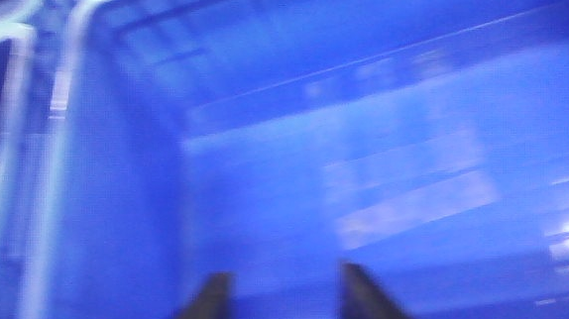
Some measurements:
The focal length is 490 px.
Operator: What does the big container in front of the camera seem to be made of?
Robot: It seems to be made of smooth, shiny plastic.
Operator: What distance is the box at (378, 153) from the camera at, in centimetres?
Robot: 44.6
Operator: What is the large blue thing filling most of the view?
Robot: A plastic bin or crate
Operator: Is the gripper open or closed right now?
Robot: The gripper is open, with a gap between its two fingers.
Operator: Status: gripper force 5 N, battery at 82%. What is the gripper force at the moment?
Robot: The gripper force is 5 N.
